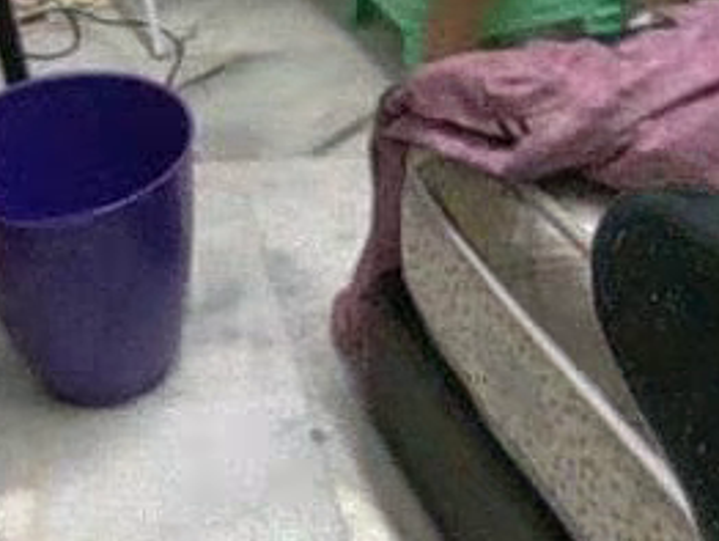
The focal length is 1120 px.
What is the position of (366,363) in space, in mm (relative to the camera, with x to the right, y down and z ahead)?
(3, 88, 1105)

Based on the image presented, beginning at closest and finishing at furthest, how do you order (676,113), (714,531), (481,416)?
(714,531)
(676,113)
(481,416)

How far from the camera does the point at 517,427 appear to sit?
2.778 feet

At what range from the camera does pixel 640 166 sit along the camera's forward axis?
0.750 m

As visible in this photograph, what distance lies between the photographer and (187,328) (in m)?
1.245

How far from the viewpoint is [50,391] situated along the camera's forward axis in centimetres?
115.4

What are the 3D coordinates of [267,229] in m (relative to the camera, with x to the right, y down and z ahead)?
(-0.114, -0.051, 1.369)

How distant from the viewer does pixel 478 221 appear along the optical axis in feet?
2.715

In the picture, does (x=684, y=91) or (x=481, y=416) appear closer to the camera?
(x=684, y=91)

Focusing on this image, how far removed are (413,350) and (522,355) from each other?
7.37 inches

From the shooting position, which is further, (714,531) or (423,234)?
(423,234)

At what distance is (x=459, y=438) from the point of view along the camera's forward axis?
3.043 ft

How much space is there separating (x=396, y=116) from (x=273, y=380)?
0.389 meters

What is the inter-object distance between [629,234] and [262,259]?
1232 millimetres

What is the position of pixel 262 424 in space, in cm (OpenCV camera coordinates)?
(-10.1, 15.4, 114.4)

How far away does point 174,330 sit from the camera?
114.5 cm

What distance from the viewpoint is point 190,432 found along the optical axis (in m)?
1.136

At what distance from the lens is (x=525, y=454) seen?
2.780ft

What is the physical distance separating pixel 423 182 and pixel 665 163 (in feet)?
0.665

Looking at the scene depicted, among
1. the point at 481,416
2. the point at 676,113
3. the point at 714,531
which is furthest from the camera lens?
the point at 481,416

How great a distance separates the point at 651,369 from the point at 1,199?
1097 mm

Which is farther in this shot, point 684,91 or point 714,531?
point 684,91

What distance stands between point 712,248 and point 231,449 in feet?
3.464
